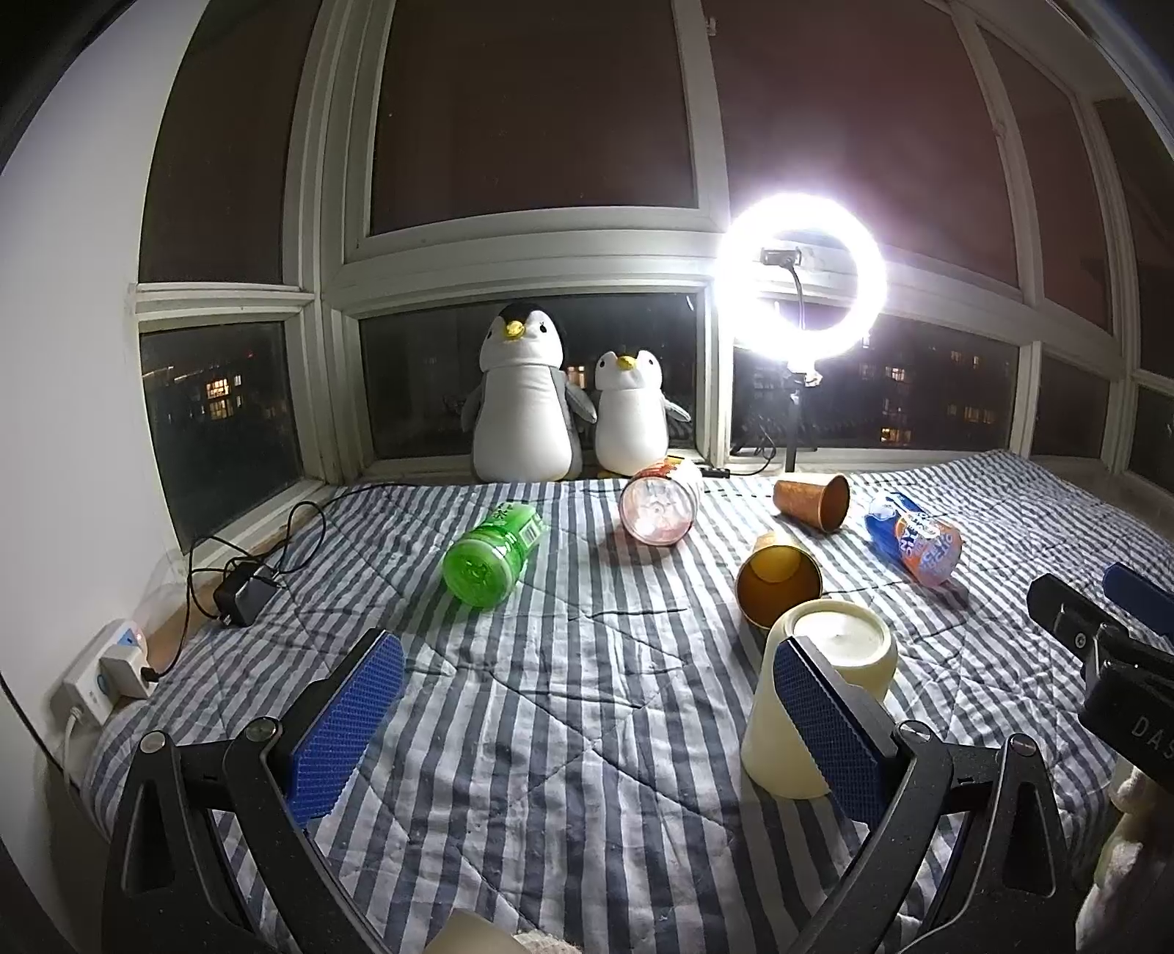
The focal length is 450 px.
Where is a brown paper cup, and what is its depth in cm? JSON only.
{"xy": [813, 498], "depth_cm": 49.5}
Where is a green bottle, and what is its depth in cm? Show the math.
Pixel: (483, 568)
Endpoints: (473, 529), (519, 576)
Span in pixels = √((519 − 473)² + (576 − 529)²) = 66 px
Physical span ≈ 5.9 cm
Distance = focal length × physical span ÷ span in pixels = 450 × 5.9 ÷ 66 = 40.2 cm
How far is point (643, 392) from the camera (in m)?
0.699
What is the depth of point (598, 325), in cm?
76.7
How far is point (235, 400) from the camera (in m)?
0.554
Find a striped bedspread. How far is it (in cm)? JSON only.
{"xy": [552, 776], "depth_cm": 22.7}
